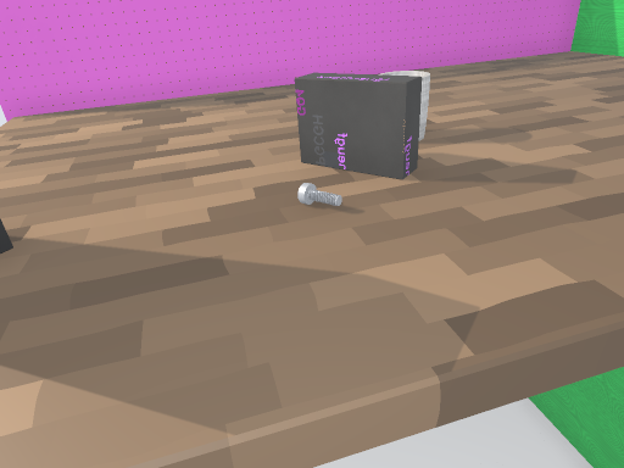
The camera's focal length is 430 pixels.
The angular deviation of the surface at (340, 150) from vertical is 0 deg.
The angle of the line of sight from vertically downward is 62 deg.
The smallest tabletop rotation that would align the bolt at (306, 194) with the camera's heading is 52 deg.
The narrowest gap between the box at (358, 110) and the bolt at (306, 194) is 6.2 cm.
